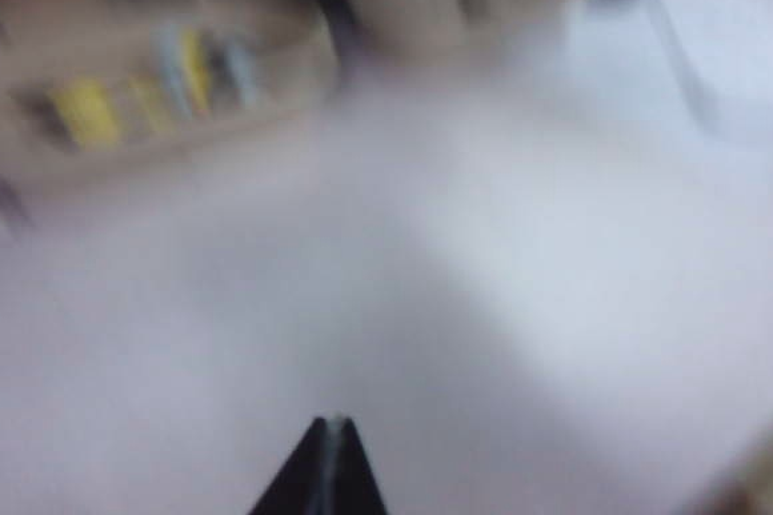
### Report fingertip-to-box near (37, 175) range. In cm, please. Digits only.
26.1

